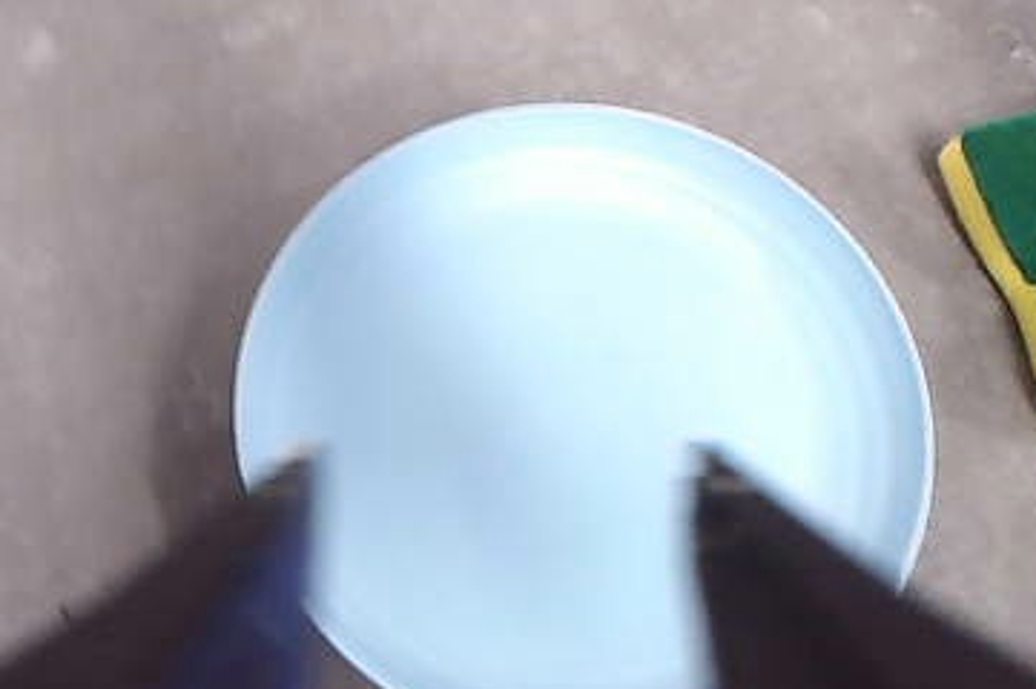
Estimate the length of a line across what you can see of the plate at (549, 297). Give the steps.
True size ~ 20.0 cm
Edge pixels: (325, 629), (824, 210)
Apparent size = sqrt((824 - 325)**2 + (629 - 210)**2) = 652 px
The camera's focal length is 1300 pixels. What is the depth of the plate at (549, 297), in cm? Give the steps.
Depth = focal length * true size / apparent size = 1300 * 20.0 / 652 = 39.9 cm
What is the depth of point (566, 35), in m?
0.48
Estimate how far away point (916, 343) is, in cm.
42.7
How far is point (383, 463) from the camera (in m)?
0.39
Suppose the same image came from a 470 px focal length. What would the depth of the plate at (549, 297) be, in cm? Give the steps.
Depth = focal length * true size / apparent size = 470 * 20.0 / 652 = 14.4 cm
